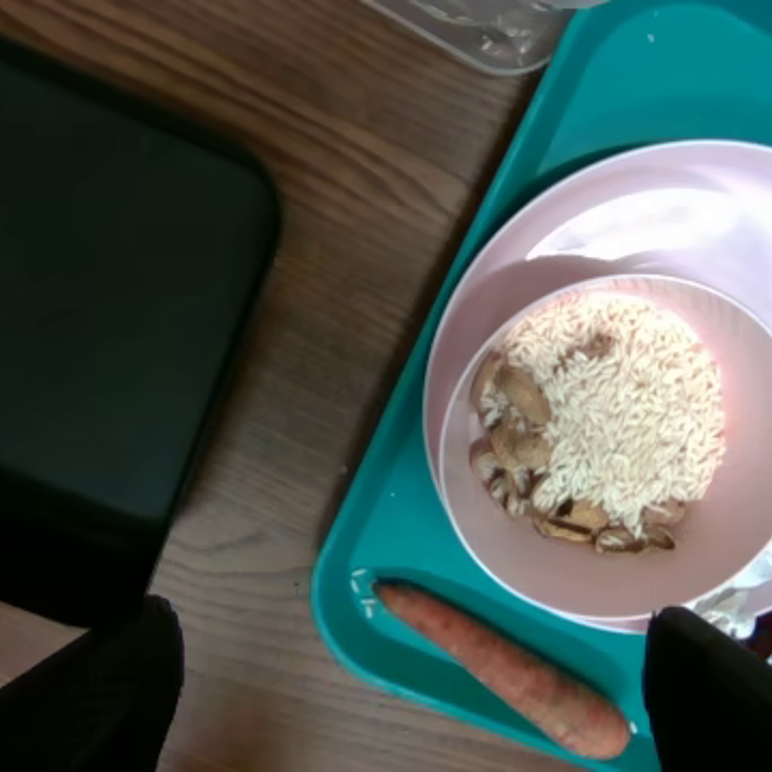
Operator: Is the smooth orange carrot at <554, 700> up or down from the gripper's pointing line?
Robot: Go down.
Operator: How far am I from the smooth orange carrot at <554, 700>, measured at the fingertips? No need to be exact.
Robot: Something like 22 cm.
